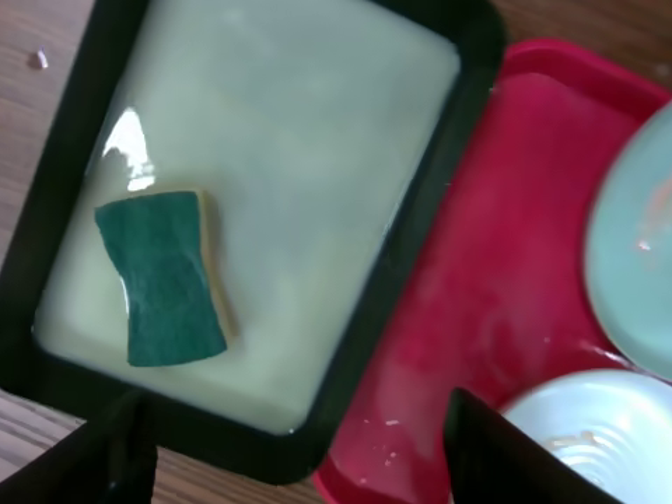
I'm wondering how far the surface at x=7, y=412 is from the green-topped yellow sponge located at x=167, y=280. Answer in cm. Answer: 13.8
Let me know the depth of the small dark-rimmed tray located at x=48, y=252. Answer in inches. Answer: 9.2
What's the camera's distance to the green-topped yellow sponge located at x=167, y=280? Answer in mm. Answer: 229
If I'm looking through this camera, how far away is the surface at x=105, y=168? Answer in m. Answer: 0.242
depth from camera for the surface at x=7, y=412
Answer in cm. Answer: 25.4
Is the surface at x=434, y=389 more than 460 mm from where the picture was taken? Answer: No
